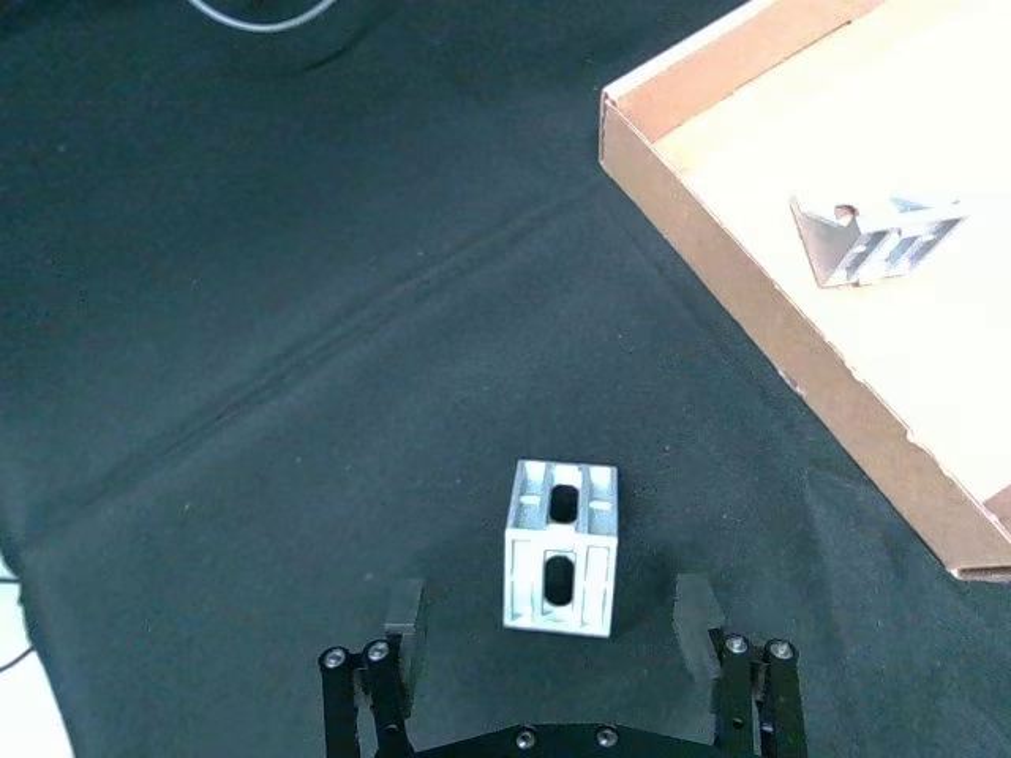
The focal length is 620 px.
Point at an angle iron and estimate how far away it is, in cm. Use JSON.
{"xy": [561, 547], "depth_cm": 18.6}
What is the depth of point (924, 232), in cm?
20.0
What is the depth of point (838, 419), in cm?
20.7
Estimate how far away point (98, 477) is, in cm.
23.6
